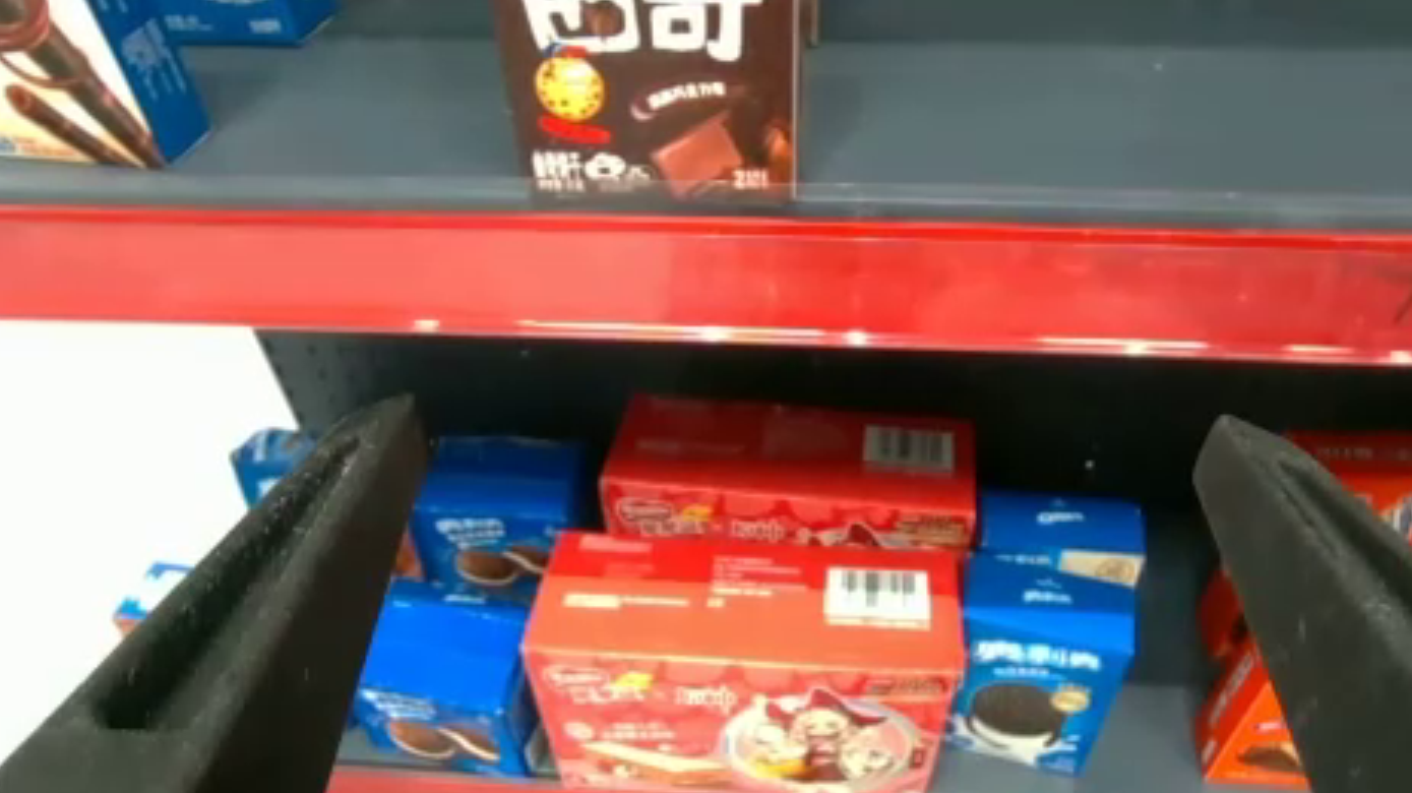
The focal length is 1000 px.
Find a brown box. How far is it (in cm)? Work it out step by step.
Position in the image: (648, 22)
Edge pixels: (504, 68), (797, 68)
Span in the image = 797 - 504 = 293 px
Physical span: about 9.0 cm
Depth = focal length * physical span / span in the image = 1000 * 9.0 / 293 = 30.7 cm
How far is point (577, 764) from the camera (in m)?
0.631
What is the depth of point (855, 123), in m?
0.370
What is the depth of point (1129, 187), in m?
0.329
